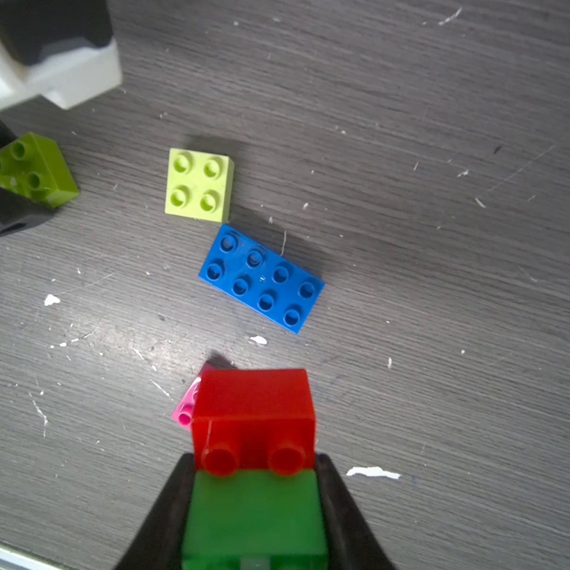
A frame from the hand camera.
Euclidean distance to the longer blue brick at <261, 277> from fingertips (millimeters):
96
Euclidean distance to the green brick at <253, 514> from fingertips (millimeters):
24
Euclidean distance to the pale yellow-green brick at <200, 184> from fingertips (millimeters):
129
